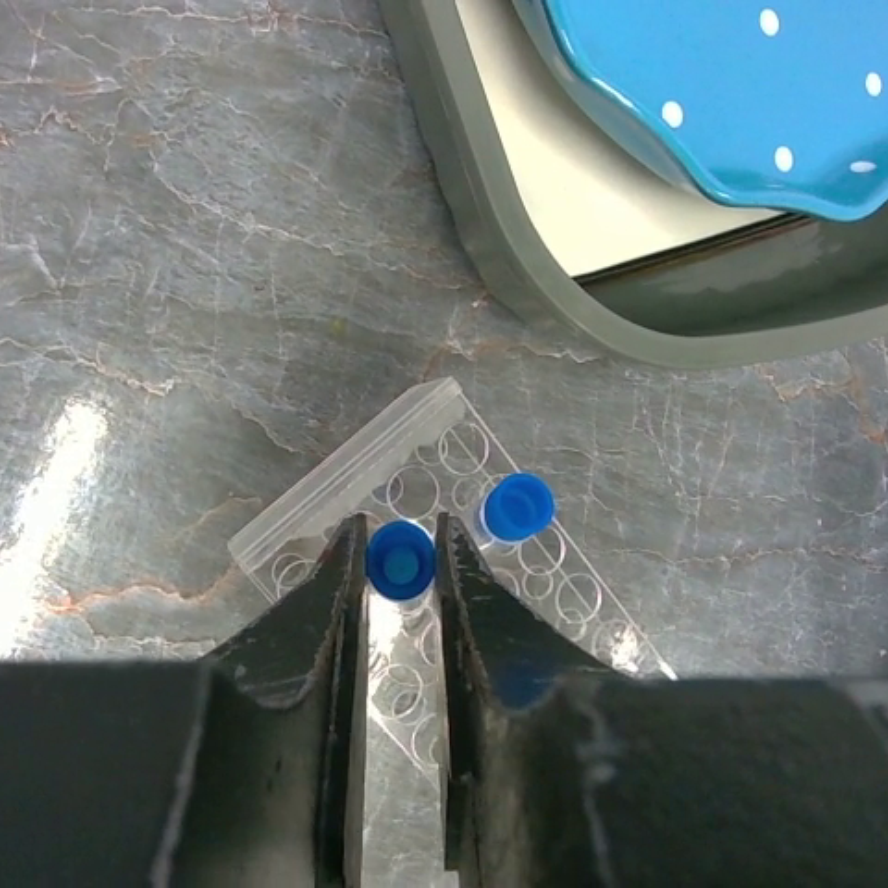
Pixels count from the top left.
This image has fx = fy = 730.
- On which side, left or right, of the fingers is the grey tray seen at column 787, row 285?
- right
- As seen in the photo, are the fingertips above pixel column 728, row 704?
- yes
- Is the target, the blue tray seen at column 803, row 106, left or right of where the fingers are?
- right
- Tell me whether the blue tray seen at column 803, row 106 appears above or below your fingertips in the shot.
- above
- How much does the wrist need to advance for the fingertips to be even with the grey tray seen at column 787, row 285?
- about 5.3 inches
